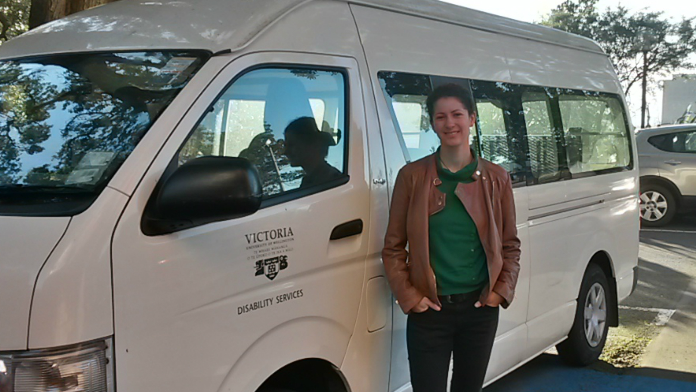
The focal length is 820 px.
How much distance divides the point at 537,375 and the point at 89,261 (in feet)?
13.9

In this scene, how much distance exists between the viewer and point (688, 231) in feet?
42.8

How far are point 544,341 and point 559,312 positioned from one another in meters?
0.23

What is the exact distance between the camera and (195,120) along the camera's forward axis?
2.80m

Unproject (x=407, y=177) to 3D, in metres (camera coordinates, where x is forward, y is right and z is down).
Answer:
(3.45, 0.25, -0.08)

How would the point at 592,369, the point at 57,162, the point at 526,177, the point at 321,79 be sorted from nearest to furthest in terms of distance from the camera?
the point at 57,162 < the point at 321,79 < the point at 526,177 < the point at 592,369

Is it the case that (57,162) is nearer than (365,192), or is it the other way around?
(57,162)

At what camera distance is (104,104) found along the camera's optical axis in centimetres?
292

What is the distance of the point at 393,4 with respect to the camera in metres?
3.92

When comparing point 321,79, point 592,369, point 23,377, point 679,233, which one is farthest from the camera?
point 679,233

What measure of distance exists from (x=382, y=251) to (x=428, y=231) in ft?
0.76

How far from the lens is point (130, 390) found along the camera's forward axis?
243 centimetres

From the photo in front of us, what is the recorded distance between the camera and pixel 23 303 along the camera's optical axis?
89.4 inches

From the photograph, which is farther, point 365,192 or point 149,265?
point 365,192

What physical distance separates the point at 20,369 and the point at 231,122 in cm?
115

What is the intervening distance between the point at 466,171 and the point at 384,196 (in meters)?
0.38

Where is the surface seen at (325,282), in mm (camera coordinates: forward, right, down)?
(3231, -89, 342)

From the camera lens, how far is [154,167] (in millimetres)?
2615

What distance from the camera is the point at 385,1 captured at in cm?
386

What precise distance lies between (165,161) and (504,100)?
8.61ft

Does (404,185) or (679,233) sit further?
(679,233)

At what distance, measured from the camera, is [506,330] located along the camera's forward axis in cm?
463

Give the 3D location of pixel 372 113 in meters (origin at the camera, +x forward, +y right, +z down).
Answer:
(3.62, 0.11, -0.37)
